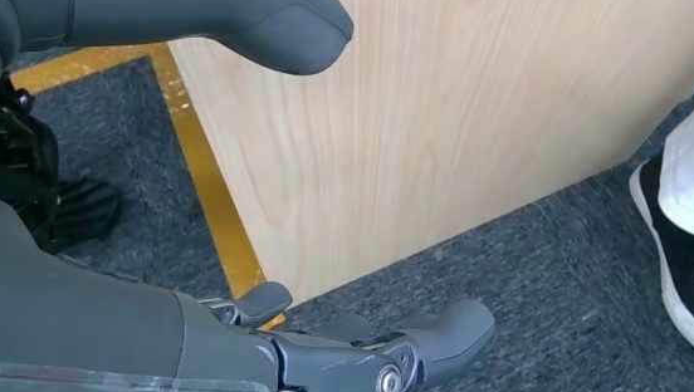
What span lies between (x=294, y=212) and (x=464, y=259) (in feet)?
1.262

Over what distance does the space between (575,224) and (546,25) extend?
49.7 centimetres

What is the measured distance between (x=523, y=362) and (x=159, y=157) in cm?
66.5

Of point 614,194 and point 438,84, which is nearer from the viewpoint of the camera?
point 438,84

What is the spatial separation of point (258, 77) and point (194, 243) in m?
0.570

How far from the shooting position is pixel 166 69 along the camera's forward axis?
1.017m

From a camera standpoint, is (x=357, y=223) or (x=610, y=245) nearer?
(x=357, y=223)

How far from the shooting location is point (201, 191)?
35.27 inches

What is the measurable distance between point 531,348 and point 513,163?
276mm

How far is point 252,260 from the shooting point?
2.750 ft

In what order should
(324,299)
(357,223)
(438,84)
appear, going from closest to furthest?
(438,84) < (357,223) < (324,299)

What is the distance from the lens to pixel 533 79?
1.641ft

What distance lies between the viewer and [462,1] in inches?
14.23

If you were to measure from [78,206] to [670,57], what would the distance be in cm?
84.1

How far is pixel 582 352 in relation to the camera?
2.499 feet

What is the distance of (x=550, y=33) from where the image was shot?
0.443 m

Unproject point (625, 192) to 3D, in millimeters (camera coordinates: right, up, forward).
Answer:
(451, 5, 873)

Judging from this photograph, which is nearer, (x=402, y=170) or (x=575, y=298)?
(x=402, y=170)

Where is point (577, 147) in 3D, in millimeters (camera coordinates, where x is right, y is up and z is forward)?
(311, 66, 727)

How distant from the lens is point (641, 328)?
77.6cm

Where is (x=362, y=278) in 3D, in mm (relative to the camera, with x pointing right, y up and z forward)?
(24, -123, 816)

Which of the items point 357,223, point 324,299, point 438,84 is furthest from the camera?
point 324,299

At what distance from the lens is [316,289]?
2.524 ft
